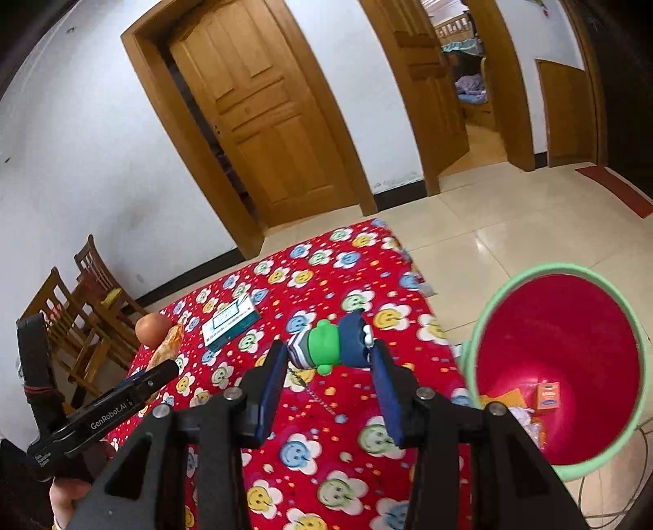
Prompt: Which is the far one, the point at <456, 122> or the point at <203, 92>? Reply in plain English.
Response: The point at <456, 122> is more distant.

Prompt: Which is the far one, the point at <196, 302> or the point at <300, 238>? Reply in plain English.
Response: The point at <300, 238> is more distant.

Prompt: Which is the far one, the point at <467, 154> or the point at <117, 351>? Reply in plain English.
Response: The point at <467, 154> is more distant.

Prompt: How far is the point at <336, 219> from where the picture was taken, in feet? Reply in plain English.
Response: Around 5.5 ft.

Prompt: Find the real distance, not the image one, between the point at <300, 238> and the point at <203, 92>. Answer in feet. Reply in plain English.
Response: My estimate is 4.4 ft.

